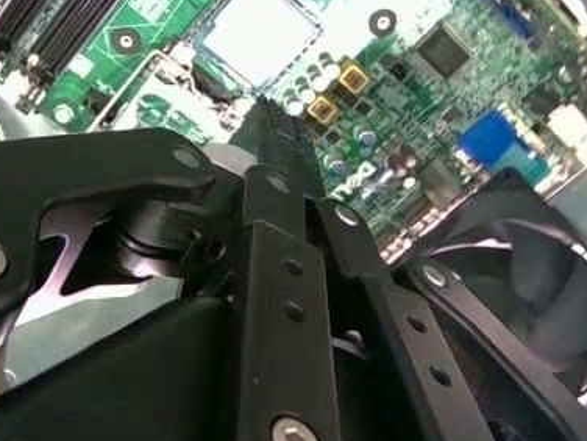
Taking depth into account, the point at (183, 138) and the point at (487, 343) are 6.6 centimetres apart.
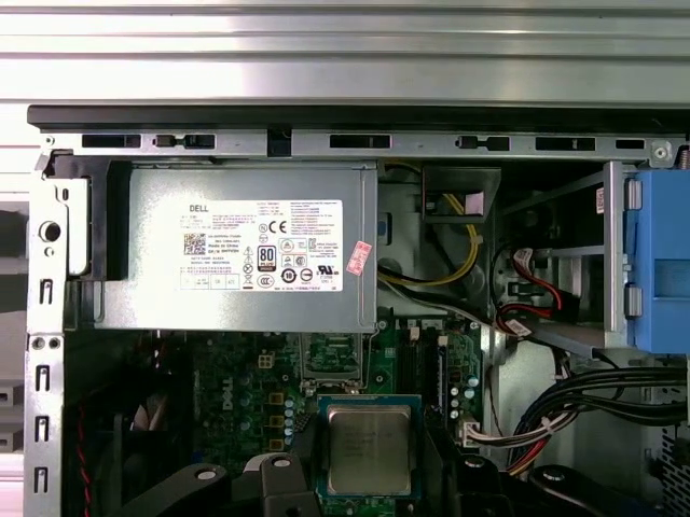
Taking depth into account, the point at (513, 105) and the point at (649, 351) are 12.4 centimetres apart.
